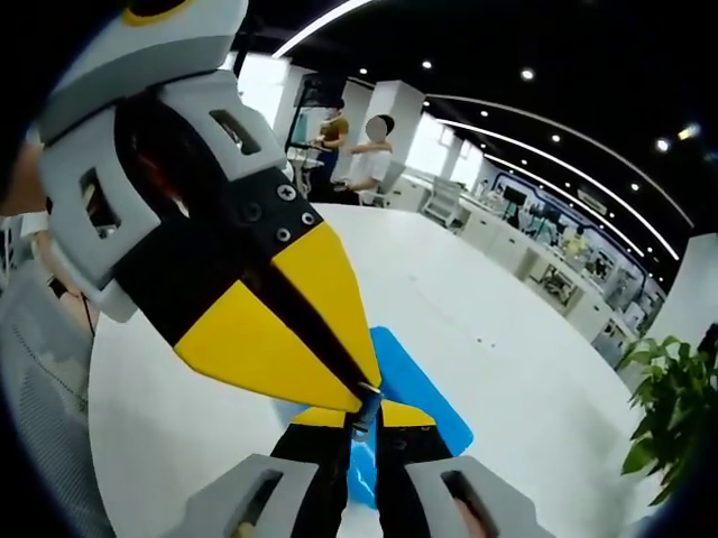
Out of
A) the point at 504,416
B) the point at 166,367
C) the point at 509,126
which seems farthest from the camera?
the point at 509,126

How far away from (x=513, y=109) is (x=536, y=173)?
2.60 metres

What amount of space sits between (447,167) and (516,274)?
3.64 meters

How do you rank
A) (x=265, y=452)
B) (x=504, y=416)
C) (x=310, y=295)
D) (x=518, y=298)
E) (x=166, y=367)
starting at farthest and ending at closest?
(x=518, y=298) → (x=504, y=416) → (x=166, y=367) → (x=265, y=452) → (x=310, y=295)

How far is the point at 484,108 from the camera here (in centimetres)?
273.5

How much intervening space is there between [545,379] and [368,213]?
75.1 centimetres

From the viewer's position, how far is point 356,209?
0.84 meters

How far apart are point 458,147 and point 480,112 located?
163.6 centimetres

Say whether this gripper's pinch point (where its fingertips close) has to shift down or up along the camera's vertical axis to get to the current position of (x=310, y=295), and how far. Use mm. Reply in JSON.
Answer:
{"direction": "up", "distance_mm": 59}

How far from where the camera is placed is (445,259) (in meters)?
0.68

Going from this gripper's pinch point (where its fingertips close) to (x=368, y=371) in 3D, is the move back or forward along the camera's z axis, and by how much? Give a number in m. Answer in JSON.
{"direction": "back", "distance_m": 0.067}

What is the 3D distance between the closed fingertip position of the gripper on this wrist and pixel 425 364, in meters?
0.21

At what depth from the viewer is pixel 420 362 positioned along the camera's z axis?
0.31m

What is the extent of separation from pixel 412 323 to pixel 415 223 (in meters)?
0.64

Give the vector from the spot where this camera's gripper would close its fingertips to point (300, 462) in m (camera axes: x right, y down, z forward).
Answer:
(-0.022, -0.009, -0.072)

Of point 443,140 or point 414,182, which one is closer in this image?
point 414,182

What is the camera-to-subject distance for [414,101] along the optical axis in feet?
9.82

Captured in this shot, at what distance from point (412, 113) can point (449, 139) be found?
5.460 ft

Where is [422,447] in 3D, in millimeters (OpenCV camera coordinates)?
(19, 52, 60)

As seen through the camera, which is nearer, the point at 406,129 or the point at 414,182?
the point at 414,182

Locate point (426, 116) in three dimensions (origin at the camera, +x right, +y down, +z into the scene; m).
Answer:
(1.303, -3.380, 3.767)

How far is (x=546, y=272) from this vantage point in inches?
129.78

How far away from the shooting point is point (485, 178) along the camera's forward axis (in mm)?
5066

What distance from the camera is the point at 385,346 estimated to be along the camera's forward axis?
0.27 metres

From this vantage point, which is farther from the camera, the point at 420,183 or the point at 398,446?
the point at 420,183

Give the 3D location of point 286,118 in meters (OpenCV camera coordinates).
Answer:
(-1.275, -2.804, 3.148)

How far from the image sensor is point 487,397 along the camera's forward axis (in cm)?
28.4
